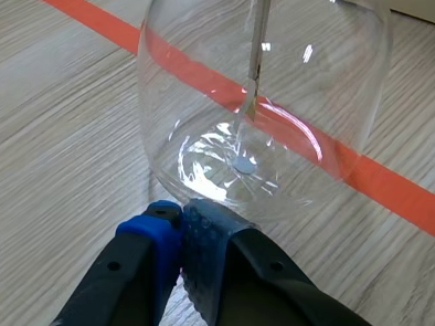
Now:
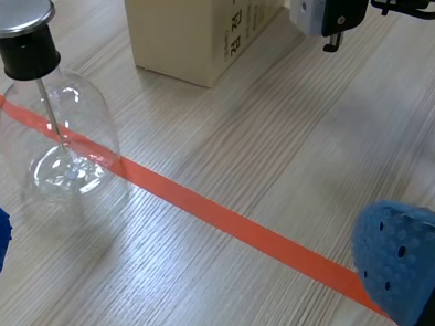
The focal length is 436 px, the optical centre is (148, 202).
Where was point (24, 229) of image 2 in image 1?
hidden
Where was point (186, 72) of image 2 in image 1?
out of view
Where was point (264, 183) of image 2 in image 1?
out of view
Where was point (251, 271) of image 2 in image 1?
out of view
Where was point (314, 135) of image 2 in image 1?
out of view
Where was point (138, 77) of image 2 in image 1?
[349, 12]
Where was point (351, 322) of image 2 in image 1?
out of view
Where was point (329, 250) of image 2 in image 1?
out of view
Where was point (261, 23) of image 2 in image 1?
out of view
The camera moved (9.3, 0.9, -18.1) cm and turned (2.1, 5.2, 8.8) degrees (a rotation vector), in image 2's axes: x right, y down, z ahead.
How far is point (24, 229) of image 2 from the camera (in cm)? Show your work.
Same point in image 1: hidden, so can't triangulate
Estimated depth ~ 36.2 cm
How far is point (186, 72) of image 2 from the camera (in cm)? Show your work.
Same point in image 1: out of view, so can't triangulate
Estimated depth ~ 44.2 cm
